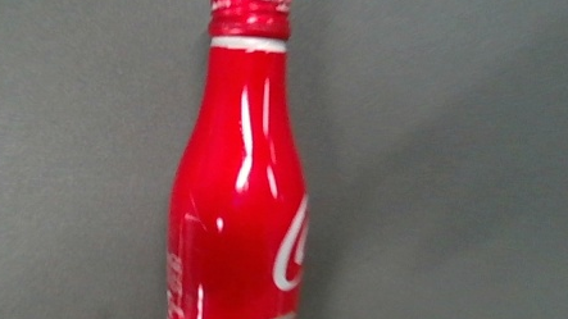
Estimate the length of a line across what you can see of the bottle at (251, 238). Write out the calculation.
Real size ≈ 4.5 cm
Endpoints: (168, 234), (304, 241)
Size in pixels = √((304 - 168)² + (241 - 234)²) = 136 px
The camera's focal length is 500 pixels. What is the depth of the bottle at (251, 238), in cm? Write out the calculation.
Depth = focal length × real size / size in pixels = 500 × 4.5 / 136 = 16.5 cm
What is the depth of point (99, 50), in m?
0.20
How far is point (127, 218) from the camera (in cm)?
20.8
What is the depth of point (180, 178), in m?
0.17
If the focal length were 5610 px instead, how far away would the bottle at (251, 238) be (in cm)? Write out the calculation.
Depth = focal length × real size / size in pixels = 5610 × 4.5 / 136 = 185.6 cm
